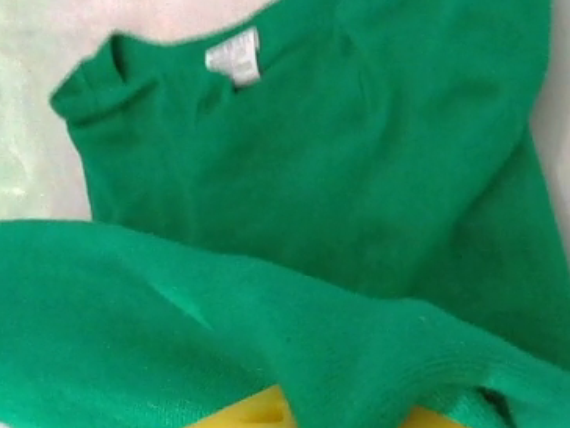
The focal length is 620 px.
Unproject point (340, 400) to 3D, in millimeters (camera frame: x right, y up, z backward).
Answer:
(7, -23, -78)

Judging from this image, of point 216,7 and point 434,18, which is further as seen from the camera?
point 216,7

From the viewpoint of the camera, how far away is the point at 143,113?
0.30 meters

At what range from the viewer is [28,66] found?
0.38 meters

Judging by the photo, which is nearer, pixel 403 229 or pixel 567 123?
pixel 567 123

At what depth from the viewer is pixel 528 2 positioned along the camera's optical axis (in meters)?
0.18

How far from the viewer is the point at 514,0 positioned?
0.18m

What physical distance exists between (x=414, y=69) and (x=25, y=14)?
27.7 centimetres

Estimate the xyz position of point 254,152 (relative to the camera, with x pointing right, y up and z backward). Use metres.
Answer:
(-0.012, 0.025, -0.254)

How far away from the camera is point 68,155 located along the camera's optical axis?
35.2 cm

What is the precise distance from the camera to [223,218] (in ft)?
0.86

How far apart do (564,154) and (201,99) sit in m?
0.15

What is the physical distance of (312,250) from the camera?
233 millimetres

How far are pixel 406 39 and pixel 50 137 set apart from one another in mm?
236

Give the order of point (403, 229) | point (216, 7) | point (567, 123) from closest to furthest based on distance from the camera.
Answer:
point (567, 123) < point (403, 229) < point (216, 7)

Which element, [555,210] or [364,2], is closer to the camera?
[555,210]

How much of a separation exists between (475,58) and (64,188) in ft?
0.82

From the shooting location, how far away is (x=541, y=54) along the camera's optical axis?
181 millimetres

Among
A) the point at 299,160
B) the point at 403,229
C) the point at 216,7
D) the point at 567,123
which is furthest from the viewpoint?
the point at 216,7

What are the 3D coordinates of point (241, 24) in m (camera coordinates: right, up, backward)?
(-0.018, 0.081, -0.260)

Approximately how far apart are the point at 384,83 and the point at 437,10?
30mm

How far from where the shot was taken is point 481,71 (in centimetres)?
19.0

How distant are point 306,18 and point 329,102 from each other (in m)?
0.04
